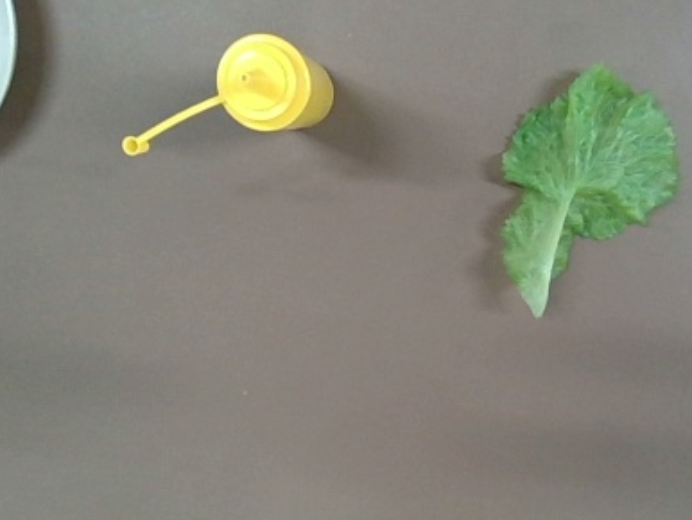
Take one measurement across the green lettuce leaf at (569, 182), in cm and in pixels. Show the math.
True span: about 14.2 cm
Edge pixels: (503, 240), (657, 107)
Apparent span = sqrt((657 - 503)^2 + (240 - 107)^2) = 203 px
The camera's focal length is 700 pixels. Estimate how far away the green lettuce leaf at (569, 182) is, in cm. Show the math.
Distance from the camera = focal length * true span / apparent span = 700 * 14.2 / 203 = 49.0 cm
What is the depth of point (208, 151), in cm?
49.8
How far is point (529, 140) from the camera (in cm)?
49.5
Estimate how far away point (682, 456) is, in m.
0.563
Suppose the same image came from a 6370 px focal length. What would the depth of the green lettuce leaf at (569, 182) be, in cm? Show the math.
Distance from the camera = focal length * true span / apparent span = 6370 * 14.2 / 203 = 445.6 cm
